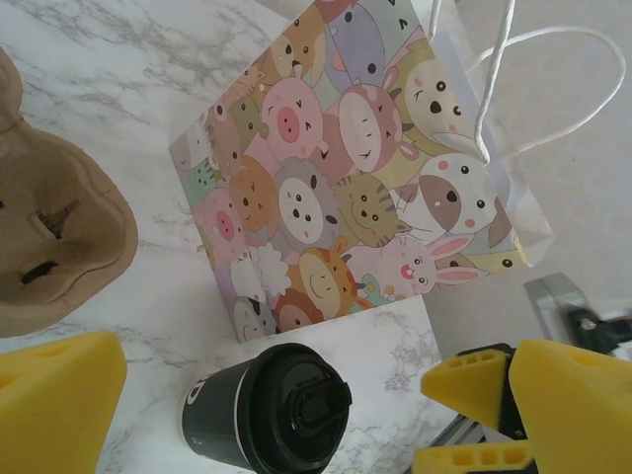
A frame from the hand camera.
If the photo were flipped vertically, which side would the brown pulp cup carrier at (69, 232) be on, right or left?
Left.

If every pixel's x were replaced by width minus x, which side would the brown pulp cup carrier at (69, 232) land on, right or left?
Right.

